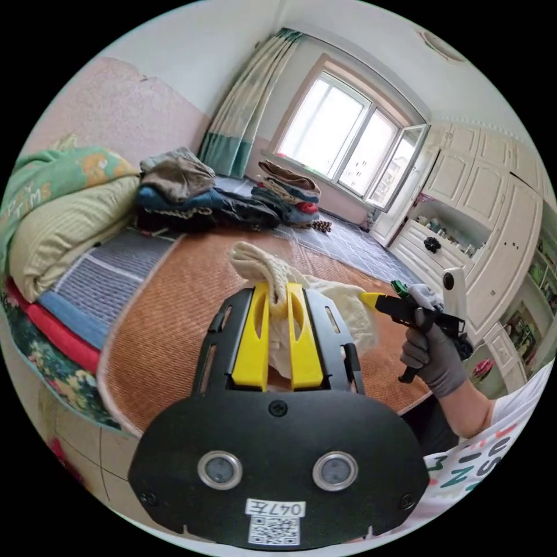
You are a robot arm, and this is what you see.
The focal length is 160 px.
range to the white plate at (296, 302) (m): Not visible.
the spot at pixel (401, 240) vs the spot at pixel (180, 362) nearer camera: spot at pixel (180, 362)
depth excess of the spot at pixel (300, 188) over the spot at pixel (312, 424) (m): 0.915
